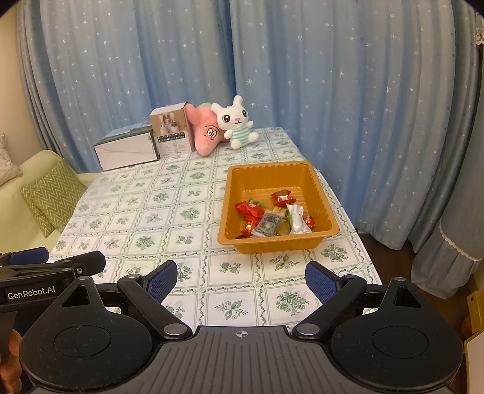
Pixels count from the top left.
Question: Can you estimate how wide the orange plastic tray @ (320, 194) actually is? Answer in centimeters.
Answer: 21.3 cm

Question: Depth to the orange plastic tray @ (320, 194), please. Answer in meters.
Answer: 0.452 m

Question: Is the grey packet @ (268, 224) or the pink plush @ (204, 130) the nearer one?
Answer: The grey packet

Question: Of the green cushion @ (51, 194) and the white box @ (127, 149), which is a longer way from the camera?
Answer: The green cushion

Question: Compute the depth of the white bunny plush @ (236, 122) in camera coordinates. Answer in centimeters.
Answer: 75.1 cm

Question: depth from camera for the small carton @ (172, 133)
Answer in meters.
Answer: 0.781 m

